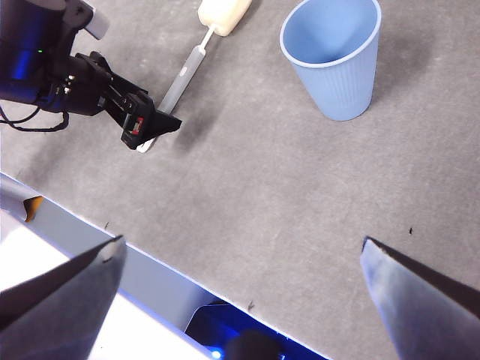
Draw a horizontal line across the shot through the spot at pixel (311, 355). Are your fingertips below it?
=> no
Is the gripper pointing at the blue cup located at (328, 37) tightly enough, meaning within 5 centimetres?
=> no
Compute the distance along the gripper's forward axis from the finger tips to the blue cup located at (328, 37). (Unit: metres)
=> 0.24 metres
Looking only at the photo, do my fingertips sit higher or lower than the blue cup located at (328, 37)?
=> lower
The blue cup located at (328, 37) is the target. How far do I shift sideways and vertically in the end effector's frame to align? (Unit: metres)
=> 0.08 metres to the right, 0.08 metres up
